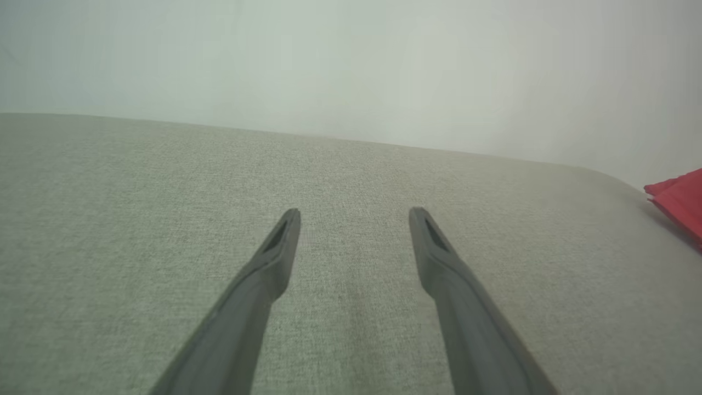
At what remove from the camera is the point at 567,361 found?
5.68 inches

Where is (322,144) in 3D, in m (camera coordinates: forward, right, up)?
(0.317, -0.035, 0.078)

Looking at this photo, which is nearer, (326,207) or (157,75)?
(326,207)

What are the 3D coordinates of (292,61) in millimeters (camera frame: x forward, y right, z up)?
(421, -96, 240)

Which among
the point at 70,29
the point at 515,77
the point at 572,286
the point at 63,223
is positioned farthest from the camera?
the point at 515,77

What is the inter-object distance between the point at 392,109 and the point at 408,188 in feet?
1.00

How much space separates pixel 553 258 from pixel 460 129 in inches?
16.46

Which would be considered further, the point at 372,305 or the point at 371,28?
the point at 371,28

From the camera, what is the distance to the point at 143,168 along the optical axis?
201 millimetres

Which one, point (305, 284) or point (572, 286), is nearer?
point (305, 284)

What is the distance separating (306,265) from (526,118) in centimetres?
64.7

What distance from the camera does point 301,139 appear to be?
320mm

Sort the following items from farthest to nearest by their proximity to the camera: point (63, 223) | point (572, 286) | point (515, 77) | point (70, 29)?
point (515, 77)
point (70, 29)
point (572, 286)
point (63, 223)

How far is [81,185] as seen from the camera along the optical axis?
17.1 cm

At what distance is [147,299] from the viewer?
0.12 m

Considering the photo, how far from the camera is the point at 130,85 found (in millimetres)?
387

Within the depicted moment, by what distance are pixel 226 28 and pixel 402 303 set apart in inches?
17.54

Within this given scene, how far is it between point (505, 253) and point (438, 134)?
0.41m

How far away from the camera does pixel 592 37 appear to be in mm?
500

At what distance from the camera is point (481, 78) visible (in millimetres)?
509

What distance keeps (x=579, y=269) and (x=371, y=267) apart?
0.598ft

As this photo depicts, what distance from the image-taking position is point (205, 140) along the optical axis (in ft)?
0.85

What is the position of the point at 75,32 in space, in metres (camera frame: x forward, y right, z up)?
(0.333, -0.381, 0.246)
